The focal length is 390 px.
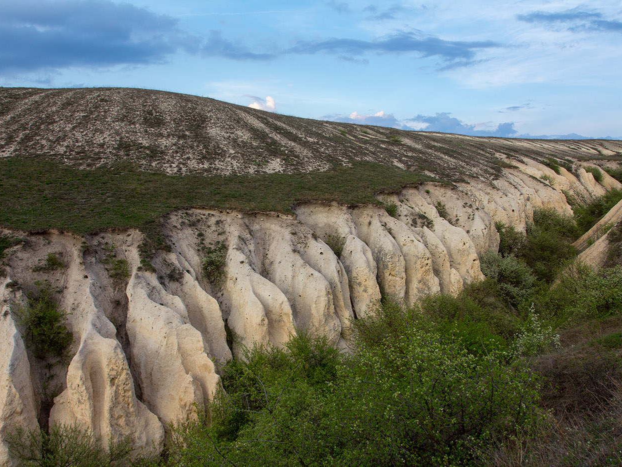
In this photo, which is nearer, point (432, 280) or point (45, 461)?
point (45, 461)

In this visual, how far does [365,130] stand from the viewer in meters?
54.9

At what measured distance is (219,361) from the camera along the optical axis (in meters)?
15.3

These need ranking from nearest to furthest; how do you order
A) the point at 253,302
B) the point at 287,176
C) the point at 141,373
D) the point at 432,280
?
the point at 141,373 → the point at 253,302 → the point at 432,280 → the point at 287,176

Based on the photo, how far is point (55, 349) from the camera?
13163 millimetres

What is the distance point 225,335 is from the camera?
639 inches

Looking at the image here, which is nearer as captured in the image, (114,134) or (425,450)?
(425,450)

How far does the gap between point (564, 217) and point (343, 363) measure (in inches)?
1280

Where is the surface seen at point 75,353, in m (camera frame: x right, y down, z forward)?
(-8.08, 4.09, 13.15)

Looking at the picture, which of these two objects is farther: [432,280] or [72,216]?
[432,280]

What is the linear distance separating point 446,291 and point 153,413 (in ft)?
59.3

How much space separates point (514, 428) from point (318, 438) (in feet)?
13.9

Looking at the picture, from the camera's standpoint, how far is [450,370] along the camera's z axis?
894 centimetres

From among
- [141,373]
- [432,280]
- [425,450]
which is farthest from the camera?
[432,280]

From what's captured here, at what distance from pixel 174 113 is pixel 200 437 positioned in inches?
1190

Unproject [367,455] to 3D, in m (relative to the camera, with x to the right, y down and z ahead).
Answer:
(1.18, 4.65, 8.11)

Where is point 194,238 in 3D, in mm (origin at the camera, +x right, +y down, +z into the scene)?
(-5850, 221, 19275)

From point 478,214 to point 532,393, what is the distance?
78.3 ft

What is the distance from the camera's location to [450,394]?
28.3 feet

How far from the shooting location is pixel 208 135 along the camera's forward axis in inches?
1269

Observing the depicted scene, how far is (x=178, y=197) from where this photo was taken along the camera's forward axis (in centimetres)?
2170

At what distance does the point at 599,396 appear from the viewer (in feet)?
30.1

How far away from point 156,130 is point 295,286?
20.3m
